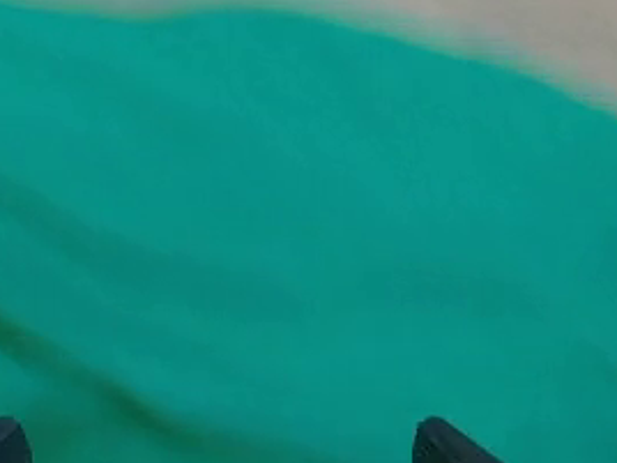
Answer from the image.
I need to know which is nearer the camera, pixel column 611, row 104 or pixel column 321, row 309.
pixel column 321, row 309
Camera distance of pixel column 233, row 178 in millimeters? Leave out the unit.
315
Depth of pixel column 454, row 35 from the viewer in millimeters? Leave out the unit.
367
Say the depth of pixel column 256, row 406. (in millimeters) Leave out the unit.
302
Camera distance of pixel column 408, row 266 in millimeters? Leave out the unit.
332
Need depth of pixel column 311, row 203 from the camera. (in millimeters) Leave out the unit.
323
